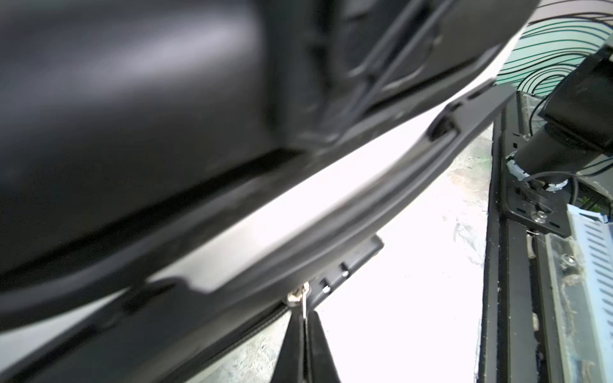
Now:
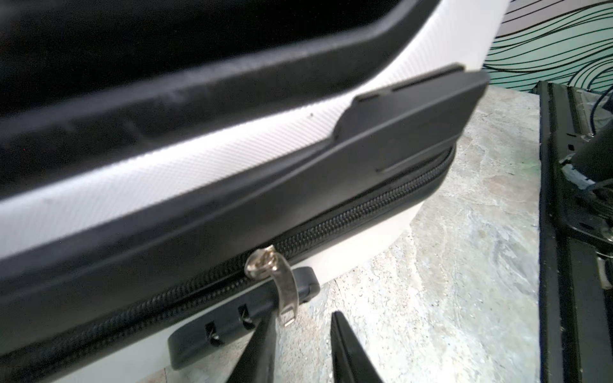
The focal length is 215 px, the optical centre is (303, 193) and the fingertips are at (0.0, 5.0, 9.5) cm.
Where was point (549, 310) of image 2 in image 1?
[490, 276]
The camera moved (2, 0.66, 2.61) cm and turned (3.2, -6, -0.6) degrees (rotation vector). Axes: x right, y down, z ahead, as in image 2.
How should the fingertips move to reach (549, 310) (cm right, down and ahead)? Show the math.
Match in image 1: (490, 276)
Lens distortion: small
Without the rotation = (490, 276) rotated by (-3.2, 6, 0.6) degrees = (538, 302)
Parallax in x = 538 − 549 = -11 px
Pixels from centre = 538 − 303 = 235 px
Depth = (focal length × move right − pixels from centre × move ahead) ÷ parallax = (215 × 2 − 235 × 2.61) ÷ (-11) = (430 − 613.35) ÷ (-11) = -183.35 ÷ (-11) = 16.7 cm
Right of the camera ≈ 19.2 cm
Down from the camera ≈ 8.6 cm
Offset = (right, down, depth) − fingertips = (19.2, 8.6, 16.7) − (0.0, 5.0, 9.5) = (19.2, 3.6, 7.2) cm
Would the fingertips close on that exact spot? no
